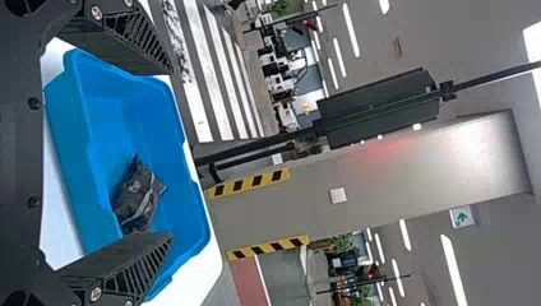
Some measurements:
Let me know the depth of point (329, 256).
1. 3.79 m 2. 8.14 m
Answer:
2. 8.14 m
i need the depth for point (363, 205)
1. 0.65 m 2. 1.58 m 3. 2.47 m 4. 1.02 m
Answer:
3. 2.47 m
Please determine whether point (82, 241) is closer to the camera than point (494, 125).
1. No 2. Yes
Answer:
2. Yes
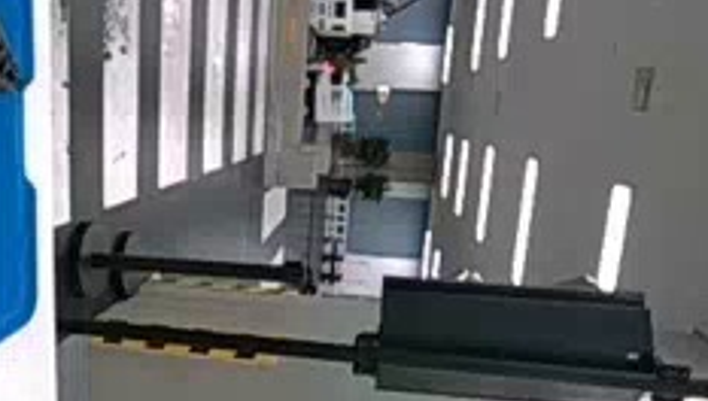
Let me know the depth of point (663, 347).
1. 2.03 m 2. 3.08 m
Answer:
2. 3.08 m
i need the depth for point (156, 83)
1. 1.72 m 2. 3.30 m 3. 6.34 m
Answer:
2. 3.30 m
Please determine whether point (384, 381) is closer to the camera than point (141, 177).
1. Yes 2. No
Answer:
1. Yes
